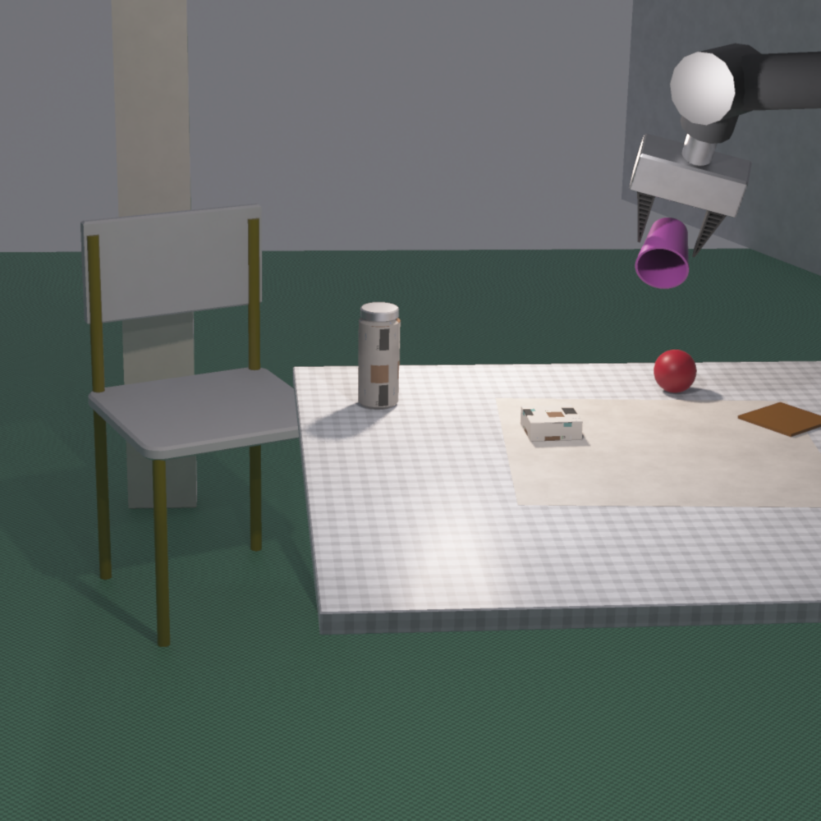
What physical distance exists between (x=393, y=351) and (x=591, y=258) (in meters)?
4.45

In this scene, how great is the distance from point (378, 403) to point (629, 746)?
120.6 centimetres

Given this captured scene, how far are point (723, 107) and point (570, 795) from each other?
5.218 feet

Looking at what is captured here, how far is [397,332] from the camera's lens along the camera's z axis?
2.78 meters

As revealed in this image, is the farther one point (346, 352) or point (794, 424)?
point (346, 352)

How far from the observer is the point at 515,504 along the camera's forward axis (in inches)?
97.26

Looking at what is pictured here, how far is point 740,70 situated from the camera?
2.36m

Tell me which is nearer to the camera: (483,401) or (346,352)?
(483,401)

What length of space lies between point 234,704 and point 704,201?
5.688 ft

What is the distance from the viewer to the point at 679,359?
113.12 inches

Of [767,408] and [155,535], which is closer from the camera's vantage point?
[767,408]

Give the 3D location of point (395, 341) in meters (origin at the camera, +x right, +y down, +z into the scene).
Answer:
(-0.023, -0.102, 2.778)

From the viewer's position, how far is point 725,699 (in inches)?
152.23

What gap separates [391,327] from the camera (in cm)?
276.4

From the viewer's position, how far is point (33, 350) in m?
5.95

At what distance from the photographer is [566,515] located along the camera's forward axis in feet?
8.00

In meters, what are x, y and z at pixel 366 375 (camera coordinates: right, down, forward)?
(-0.065, -0.052, 2.789)
